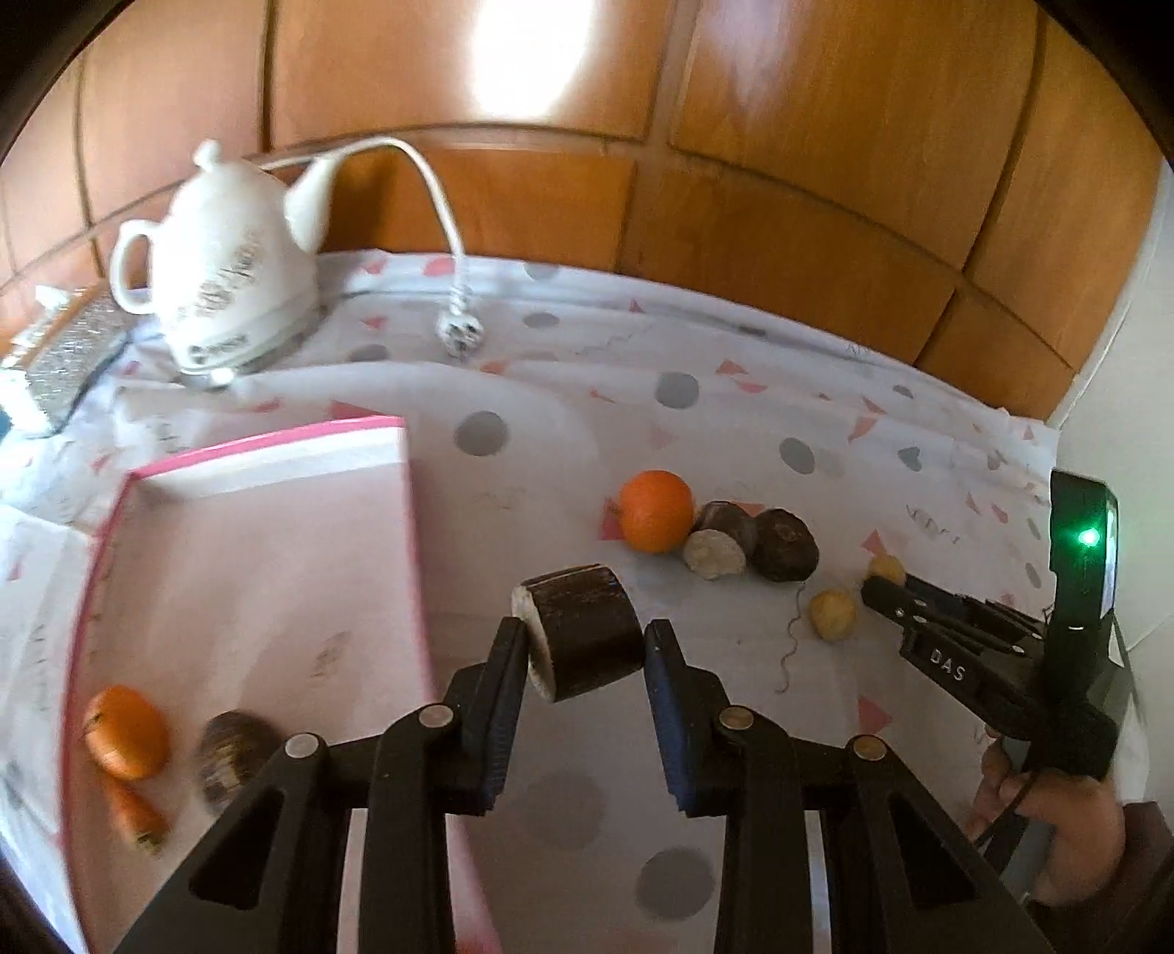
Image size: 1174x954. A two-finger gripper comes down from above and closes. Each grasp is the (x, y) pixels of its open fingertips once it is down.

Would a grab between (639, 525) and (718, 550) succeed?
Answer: No

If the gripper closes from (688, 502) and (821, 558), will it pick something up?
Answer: No

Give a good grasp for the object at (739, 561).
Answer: [[599, 507], [755, 568]]

